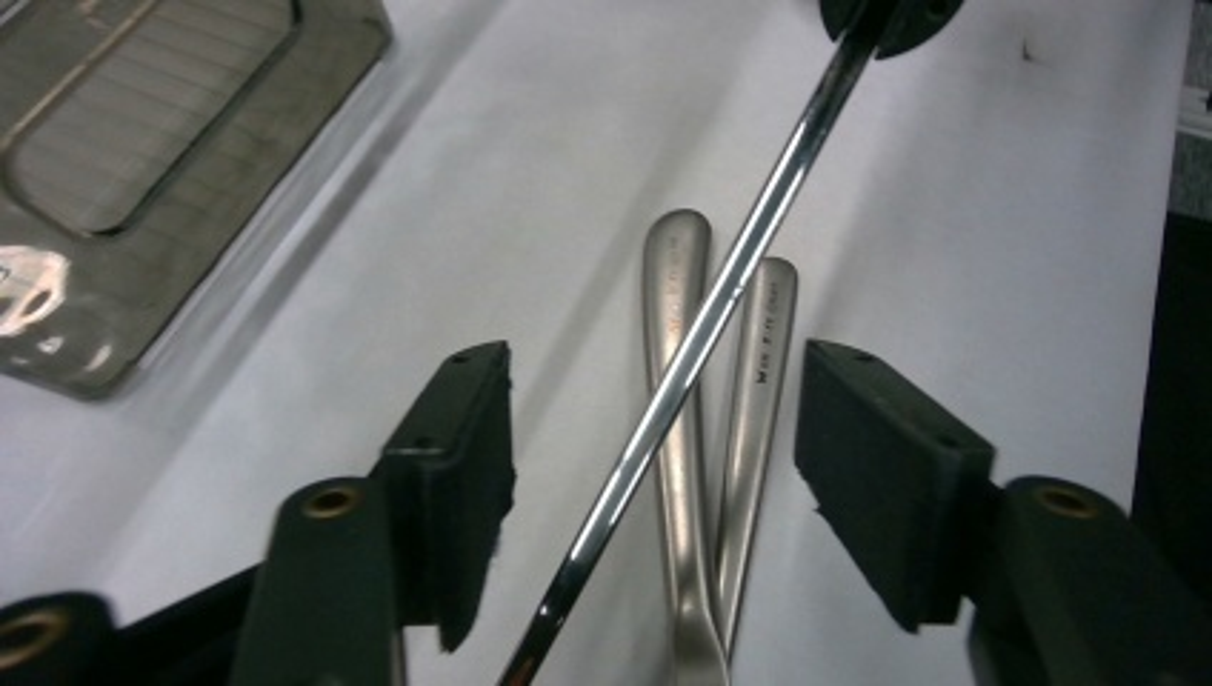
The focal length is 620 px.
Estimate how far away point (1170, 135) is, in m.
0.18
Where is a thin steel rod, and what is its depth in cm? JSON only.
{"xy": [856, 50], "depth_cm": 10.7}
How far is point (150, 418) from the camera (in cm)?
16.1
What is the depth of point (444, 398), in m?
0.08
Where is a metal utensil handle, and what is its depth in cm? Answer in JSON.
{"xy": [767, 318], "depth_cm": 16.3}
